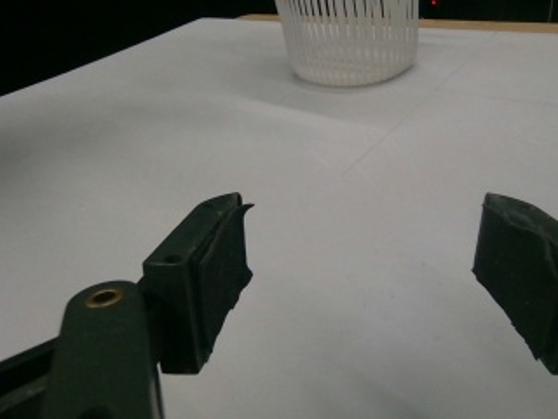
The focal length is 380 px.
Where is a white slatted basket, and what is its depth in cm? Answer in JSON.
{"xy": [351, 37], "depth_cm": 30.4}
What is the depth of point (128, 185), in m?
0.267
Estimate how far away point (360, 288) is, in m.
0.171
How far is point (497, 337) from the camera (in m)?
0.144
